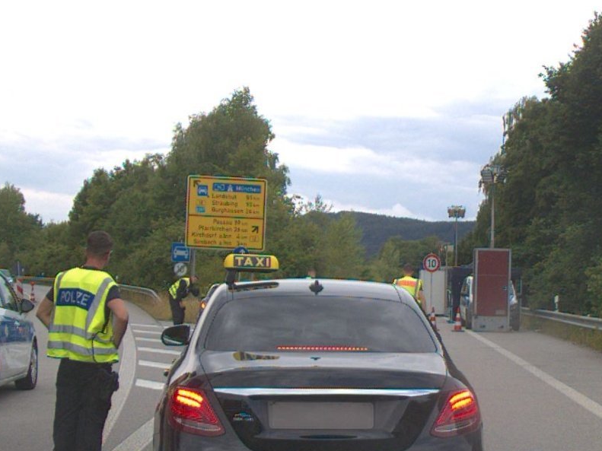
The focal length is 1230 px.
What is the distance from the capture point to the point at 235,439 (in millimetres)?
6096

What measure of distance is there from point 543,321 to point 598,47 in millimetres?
9455

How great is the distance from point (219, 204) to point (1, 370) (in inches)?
1397

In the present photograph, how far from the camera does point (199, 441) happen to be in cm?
606

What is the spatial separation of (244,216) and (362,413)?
1809 inches

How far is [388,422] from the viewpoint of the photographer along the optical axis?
6.26 meters

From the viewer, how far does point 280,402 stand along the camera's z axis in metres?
6.04

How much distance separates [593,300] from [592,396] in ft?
68.0

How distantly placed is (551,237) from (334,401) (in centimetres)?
5222

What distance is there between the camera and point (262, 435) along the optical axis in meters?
6.07

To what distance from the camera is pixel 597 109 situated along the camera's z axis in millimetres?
42210

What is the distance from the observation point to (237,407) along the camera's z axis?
6.11m

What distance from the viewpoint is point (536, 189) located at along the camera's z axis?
194ft

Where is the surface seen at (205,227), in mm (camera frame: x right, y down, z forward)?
(-3988, 105, 51907)

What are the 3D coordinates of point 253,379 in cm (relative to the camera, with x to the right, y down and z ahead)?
(-24, 74, 615)

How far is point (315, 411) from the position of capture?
244 inches

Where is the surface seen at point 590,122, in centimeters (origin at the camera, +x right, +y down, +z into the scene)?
(1007, -344, 4250)
